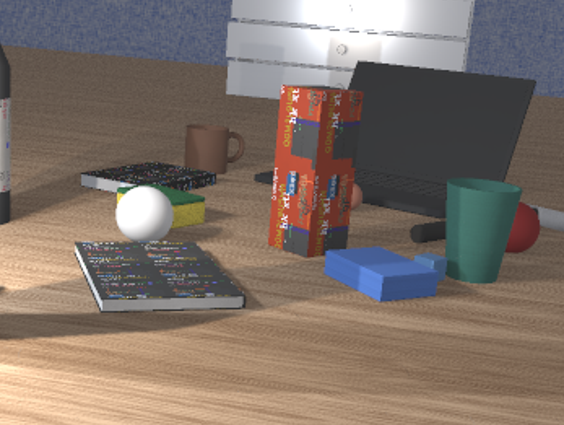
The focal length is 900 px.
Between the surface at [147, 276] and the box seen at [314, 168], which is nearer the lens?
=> the surface at [147, 276]
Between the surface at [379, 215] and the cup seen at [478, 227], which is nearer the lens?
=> the cup seen at [478, 227]
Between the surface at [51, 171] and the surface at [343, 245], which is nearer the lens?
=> the surface at [343, 245]
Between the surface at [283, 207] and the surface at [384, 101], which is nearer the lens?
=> the surface at [283, 207]
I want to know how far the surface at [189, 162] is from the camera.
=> 1539 millimeters
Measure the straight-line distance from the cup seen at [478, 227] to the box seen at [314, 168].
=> 194 millimeters
